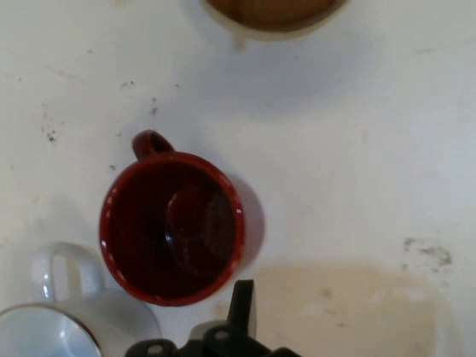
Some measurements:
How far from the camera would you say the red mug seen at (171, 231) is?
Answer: approx. 42.5 cm
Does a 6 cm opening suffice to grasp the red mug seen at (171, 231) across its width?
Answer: no
